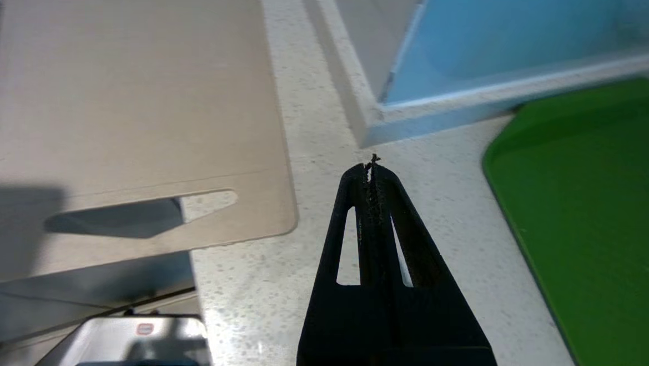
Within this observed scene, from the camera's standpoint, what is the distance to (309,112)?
36.0 centimetres

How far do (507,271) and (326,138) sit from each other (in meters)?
0.210

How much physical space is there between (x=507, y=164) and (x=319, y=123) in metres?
0.198

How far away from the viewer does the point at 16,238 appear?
286mm

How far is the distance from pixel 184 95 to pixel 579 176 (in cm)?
41.2

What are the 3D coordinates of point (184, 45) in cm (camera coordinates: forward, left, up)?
(36.4, 14.0, 13.8)

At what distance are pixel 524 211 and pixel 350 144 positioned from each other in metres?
0.184

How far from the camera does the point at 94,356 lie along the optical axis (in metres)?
0.798

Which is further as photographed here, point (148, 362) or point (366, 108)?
point (148, 362)

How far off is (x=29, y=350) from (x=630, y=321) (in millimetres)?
1332

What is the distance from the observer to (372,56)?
0.307 metres

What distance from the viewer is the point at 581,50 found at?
336 millimetres

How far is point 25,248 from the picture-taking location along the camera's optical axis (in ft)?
0.932

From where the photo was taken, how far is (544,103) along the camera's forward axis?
1.209 ft

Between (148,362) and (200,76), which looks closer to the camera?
(200,76)

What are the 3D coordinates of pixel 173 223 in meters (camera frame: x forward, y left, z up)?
(0.311, 0.130, -0.035)

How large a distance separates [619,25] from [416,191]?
23.2 centimetres

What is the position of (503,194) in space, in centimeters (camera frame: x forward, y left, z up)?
(35.0, -17.8, -1.1)

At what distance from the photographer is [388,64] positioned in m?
0.282

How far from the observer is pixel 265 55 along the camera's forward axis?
1.223 ft

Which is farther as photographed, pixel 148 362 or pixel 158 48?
pixel 148 362
